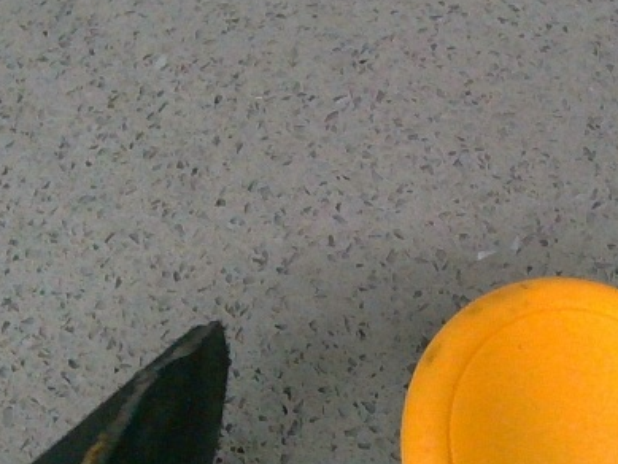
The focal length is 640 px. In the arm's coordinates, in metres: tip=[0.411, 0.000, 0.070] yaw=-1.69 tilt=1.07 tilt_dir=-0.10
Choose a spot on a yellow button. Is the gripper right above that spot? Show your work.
Yellow button: pixel (577, 425)
Where the gripper would land: (455, 336)
Gap right in the picture ≈ 0.011 m
Gap up in the picture ≈ -0.019 m
Picture right, in the arm's axes = (cos(yaw), sin(yaw)) = (cos(-1.69), sin(-1.69)) = (-0.119, -0.993)
Picture up, in the arm's axes = (-sin(yaw), cos(yaw)) = (0.993, -0.119)
Move = gap right × picture right + gap up × picture up = 0.011 × (-0.119, -0.993) + (-0.019) × (0.993, -0.119) = (-0.020, -0.009) m
New position = tip + move = (0.411, 0.000) + (-0.020, -0.009) = (0.391, -0.009) m
Length of the move = √((-0.020)² + (-0.009)²) = 0.022 m
Lined up (within 0.02 m)? 0.022 ≥ 0.02, so no
